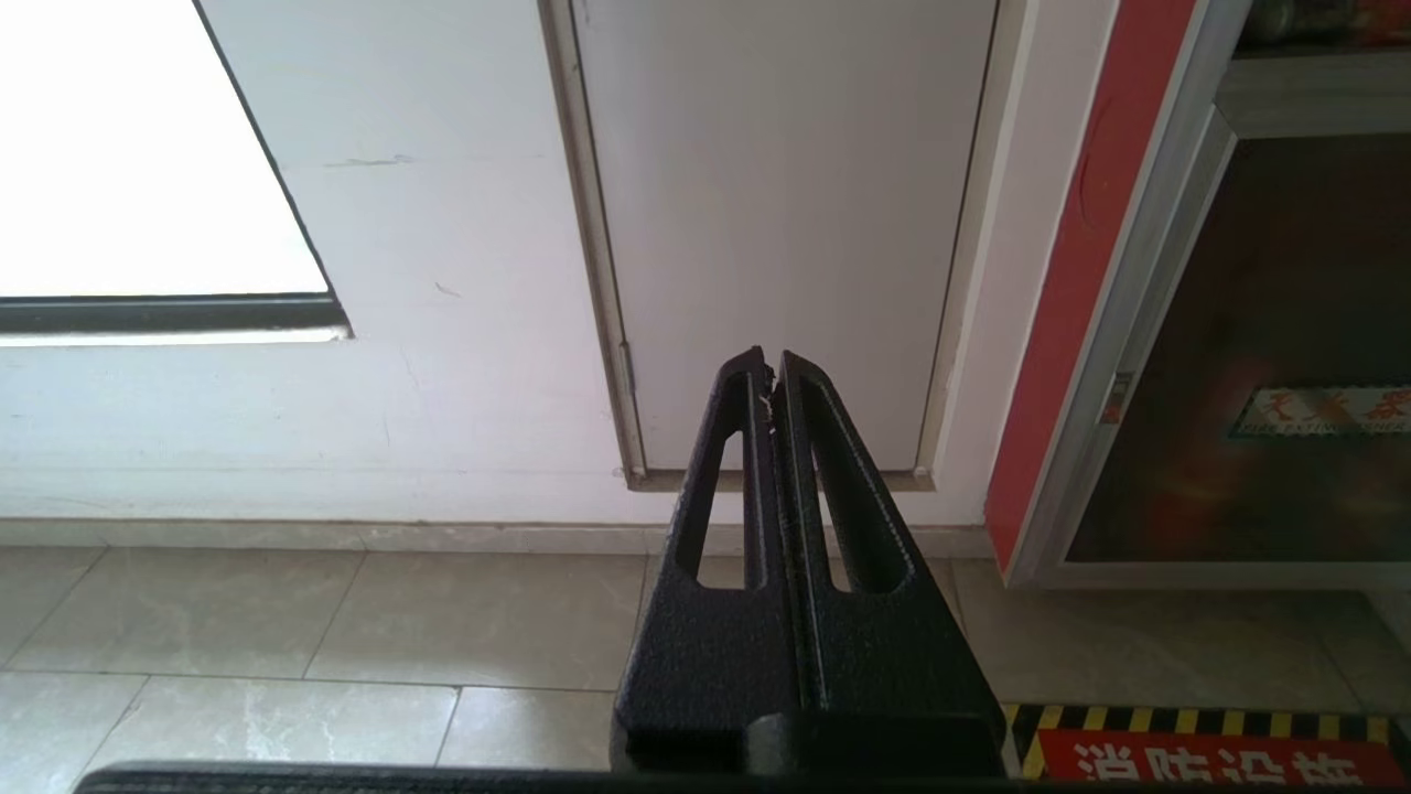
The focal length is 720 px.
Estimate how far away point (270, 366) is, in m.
1.199
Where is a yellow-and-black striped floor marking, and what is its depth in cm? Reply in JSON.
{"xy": [1202, 739], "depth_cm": 110.3}
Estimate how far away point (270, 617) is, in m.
1.378
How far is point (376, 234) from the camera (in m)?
1.027
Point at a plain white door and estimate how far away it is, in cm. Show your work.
Location: (783, 222)
Opposite edges: (610, 238), (955, 238)
Size in the image = 955 - 610 = 345 px
Actual size: about 49.4 cm
Distance = focal length * actual size / size in the image = 720 * 49.4 / 345 = 103.1 cm
